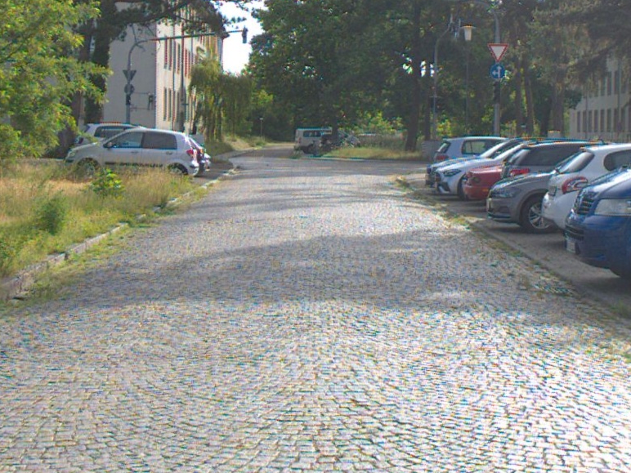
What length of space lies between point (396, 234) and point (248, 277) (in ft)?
22.1

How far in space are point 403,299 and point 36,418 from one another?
18.8 feet

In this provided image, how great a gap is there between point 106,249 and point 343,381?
1020 centimetres

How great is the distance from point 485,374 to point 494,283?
235 inches

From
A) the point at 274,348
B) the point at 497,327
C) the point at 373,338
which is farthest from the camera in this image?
the point at 497,327

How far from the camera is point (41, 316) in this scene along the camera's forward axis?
11439 mm

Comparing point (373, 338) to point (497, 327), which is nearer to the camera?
point (373, 338)

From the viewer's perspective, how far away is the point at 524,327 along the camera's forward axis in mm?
11162

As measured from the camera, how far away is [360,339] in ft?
33.4

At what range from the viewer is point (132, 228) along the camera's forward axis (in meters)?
21.6

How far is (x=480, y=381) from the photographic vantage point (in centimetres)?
839

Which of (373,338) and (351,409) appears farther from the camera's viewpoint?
(373,338)

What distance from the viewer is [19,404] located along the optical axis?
7597 mm

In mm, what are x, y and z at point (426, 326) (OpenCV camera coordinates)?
(914, 701, 10974)

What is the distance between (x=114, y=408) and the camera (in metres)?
7.45

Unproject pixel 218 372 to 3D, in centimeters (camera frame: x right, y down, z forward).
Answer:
(-62, 83, 848)

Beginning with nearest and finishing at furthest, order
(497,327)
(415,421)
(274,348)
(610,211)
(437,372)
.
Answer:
(415,421) → (437,372) → (274,348) → (497,327) → (610,211)

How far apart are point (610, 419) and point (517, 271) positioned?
332 inches

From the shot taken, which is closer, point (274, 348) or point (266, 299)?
point (274, 348)

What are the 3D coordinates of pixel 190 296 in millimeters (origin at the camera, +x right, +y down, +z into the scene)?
(-1182, 534, 12470)

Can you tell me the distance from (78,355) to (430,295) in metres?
4.57

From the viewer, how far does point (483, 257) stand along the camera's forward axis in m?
17.2

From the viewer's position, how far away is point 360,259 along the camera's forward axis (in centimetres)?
1624
